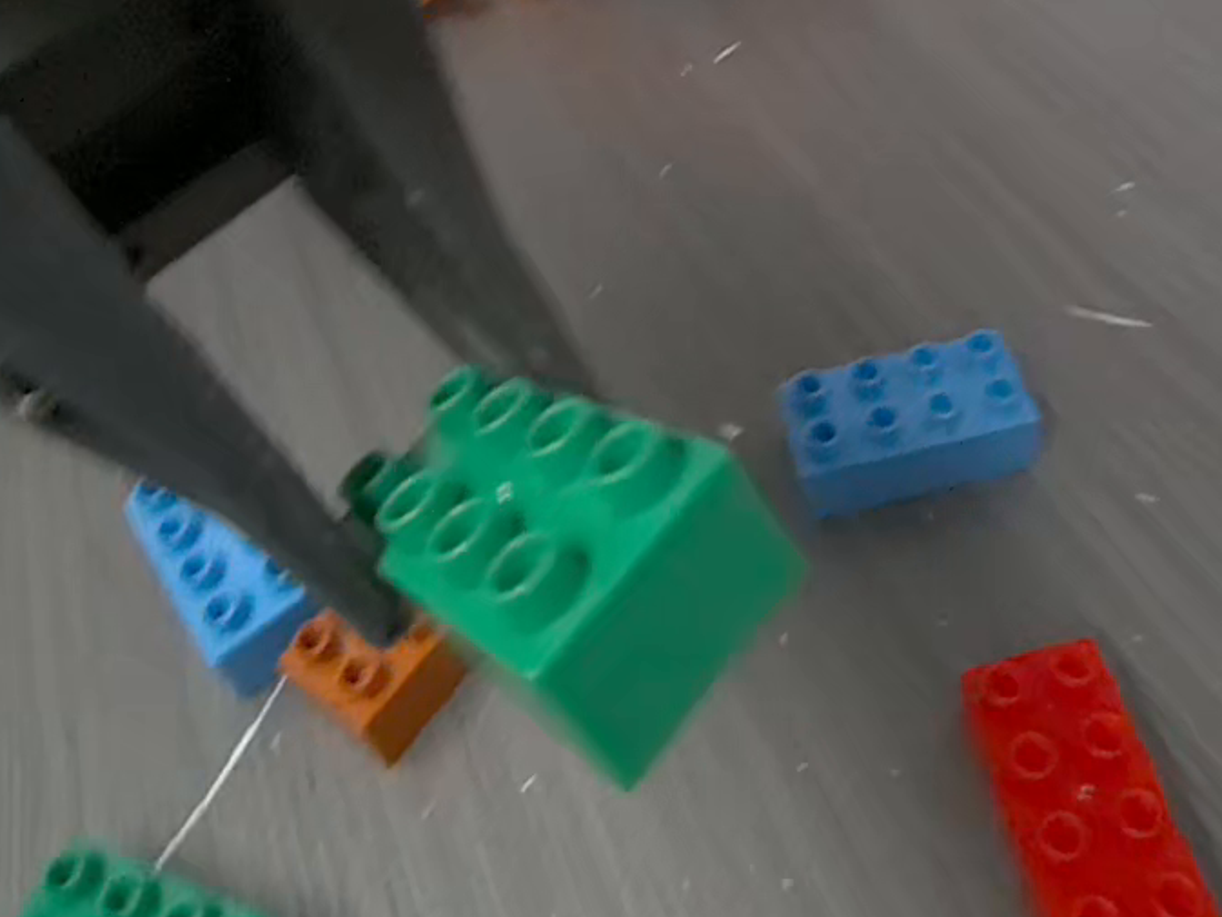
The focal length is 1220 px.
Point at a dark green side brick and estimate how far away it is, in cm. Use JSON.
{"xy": [580, 536], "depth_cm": 14.1}
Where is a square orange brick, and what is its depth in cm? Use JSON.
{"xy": [373, 687], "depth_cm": 28.8}
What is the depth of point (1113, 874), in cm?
24.0
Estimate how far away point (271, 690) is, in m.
0.318
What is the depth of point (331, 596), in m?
0.160
